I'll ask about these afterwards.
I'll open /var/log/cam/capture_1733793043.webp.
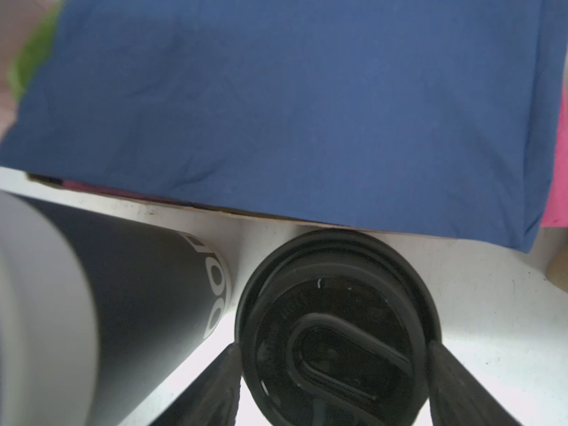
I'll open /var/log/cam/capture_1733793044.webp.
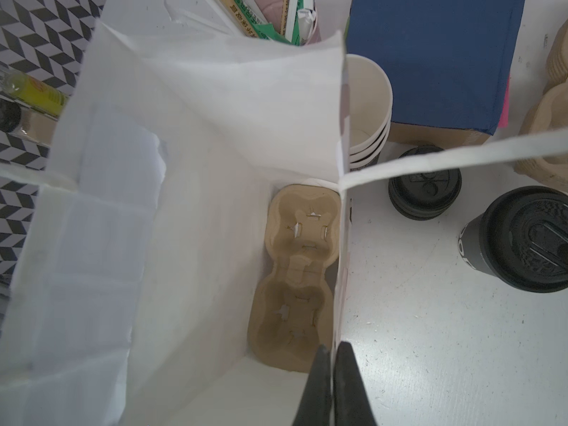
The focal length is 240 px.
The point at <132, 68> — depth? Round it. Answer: about 13 cm
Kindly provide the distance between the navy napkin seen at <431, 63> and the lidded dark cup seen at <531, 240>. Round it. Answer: about 23 cm
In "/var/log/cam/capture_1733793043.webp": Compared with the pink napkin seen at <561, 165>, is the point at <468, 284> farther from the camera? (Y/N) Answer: Y
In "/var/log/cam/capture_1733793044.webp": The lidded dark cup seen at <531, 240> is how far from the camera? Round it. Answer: about 18 cm
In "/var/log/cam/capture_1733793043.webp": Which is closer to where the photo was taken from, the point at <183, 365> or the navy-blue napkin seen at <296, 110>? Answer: the navy-blue napkin seen at <296, 110>
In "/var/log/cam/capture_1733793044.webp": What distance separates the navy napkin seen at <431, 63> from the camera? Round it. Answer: about 29 cm
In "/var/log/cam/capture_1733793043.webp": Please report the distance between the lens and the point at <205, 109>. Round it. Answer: about 11 cm
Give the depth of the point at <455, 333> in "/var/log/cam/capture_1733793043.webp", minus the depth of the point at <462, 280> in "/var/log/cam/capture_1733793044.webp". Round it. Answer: -16 cm
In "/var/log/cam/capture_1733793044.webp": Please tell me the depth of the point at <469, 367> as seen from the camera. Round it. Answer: about 27 cm
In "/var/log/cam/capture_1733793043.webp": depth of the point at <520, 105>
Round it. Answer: about 8 cm
